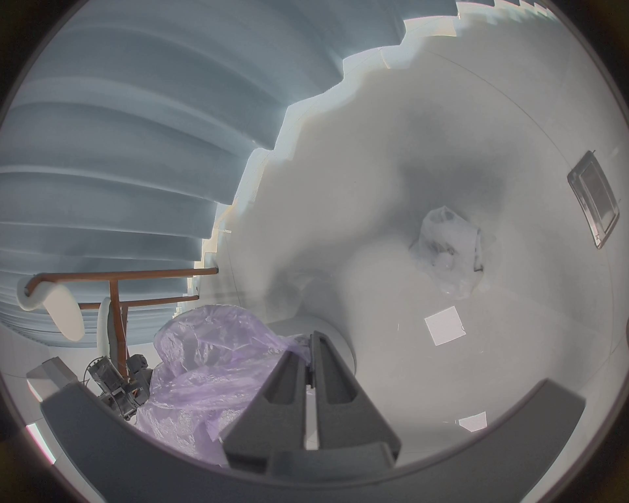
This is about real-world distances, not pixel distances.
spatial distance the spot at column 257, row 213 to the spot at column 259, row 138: 7.9 inches
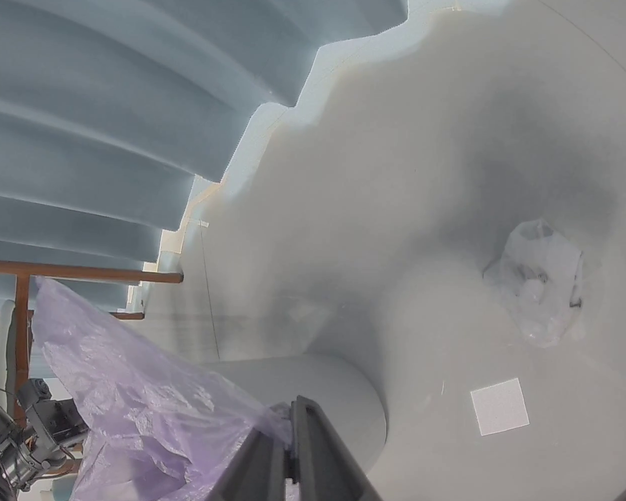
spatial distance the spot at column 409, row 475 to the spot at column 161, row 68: 27.6 inches
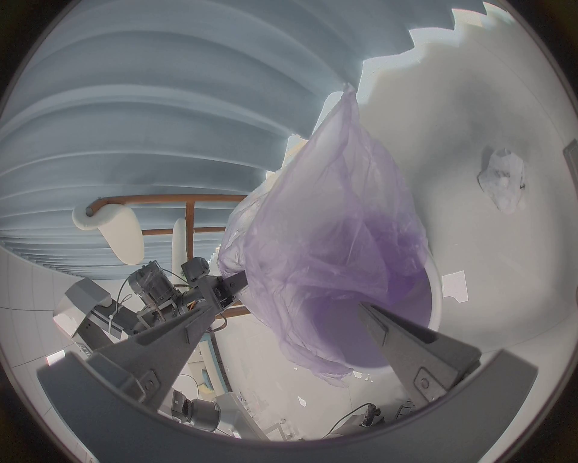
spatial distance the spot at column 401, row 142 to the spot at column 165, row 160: 30.3 inches
